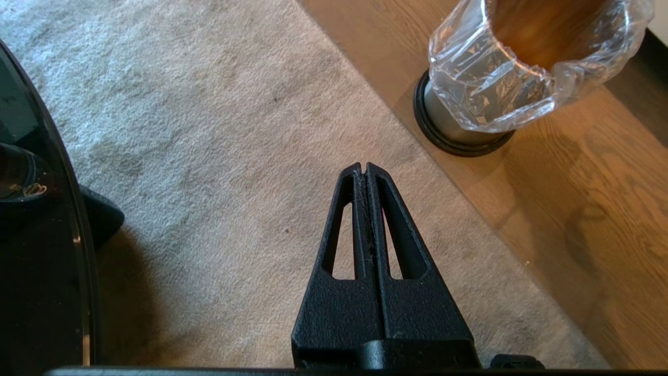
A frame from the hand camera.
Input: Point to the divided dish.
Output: This photo doesn't show any divided dish.
